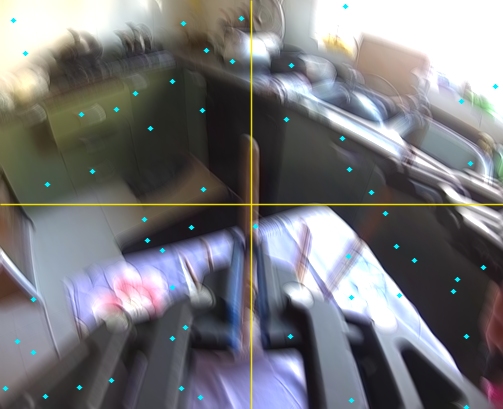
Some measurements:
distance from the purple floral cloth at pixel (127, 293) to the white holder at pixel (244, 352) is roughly 246 mm
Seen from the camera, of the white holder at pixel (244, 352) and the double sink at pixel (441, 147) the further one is the double sink.
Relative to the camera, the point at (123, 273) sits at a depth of 485 mm.
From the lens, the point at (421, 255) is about 764 mm away.
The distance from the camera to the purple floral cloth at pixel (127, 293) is 453 mm.
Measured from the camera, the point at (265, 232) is 589 mm away.
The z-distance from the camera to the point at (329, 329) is 66 mm.
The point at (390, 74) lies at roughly 1028 mm from the camera.
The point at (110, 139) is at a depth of 1440 mm.
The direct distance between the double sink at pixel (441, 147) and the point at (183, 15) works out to 2042 mm.
